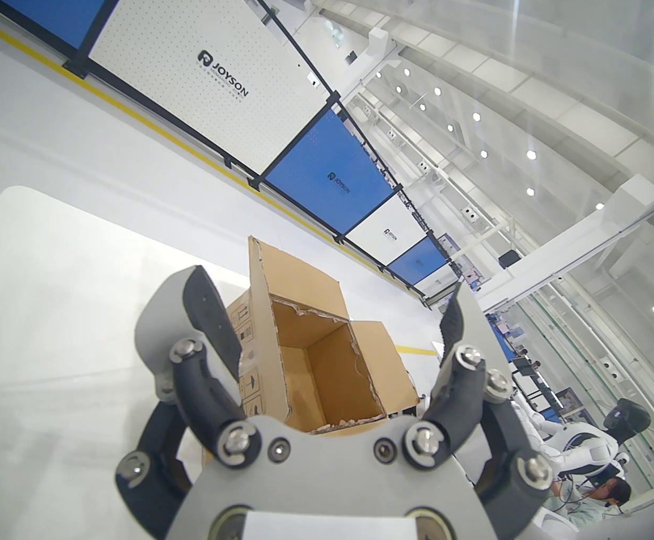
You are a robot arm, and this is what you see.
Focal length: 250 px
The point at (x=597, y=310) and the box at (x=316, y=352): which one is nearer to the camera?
Between the point at (x=597, y=310) and the box at (x=316, y=352), the one closer to the camera is the box at (x=316, y=352).
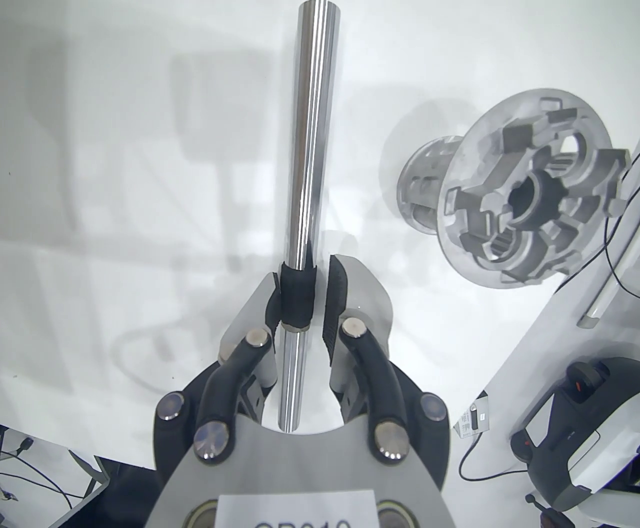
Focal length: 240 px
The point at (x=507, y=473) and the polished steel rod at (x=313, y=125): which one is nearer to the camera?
Between the point at (x=507, y=473) and the polished steel rod at (x=313, y=125), the one closer to the camera is the polished steel rod at (x=313, y=125).
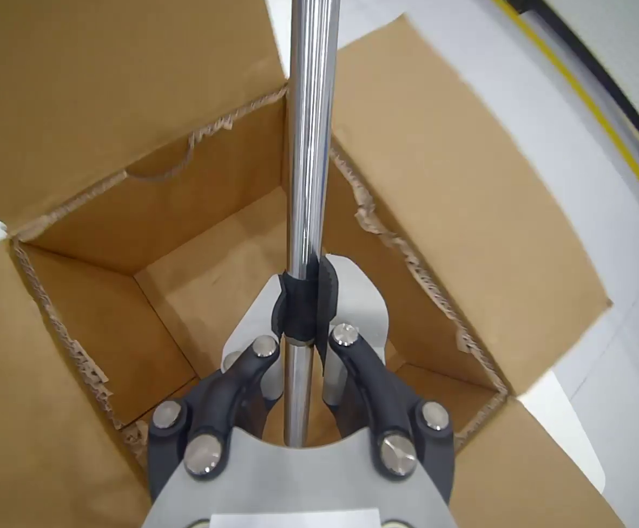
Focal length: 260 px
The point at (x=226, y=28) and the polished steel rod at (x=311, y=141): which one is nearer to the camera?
Between the point at (x=226, y=28) and the polished steel rod at (x=311, y=141), the one closer to the camera is the polished steel rod at (x=311, y=141).
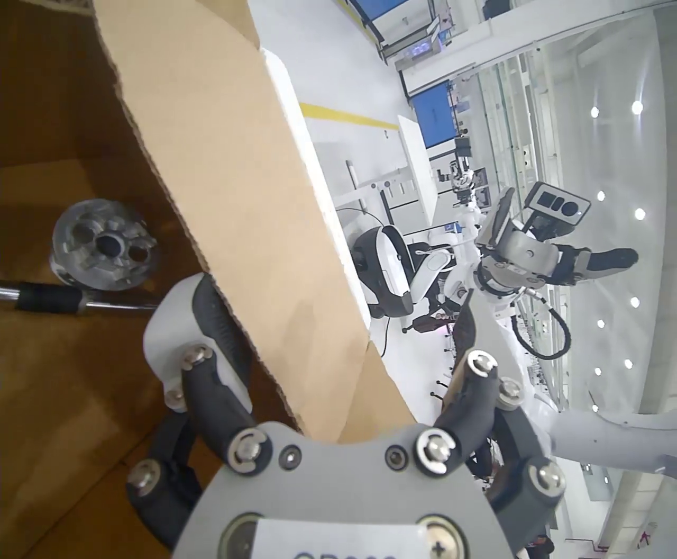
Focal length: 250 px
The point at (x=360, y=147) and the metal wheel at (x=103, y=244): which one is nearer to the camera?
Between the point at (x=360, y=147) and the metal wheel at (x=103, y=244), the one closer to the camera is the metal wheel at (x=103, y=244).
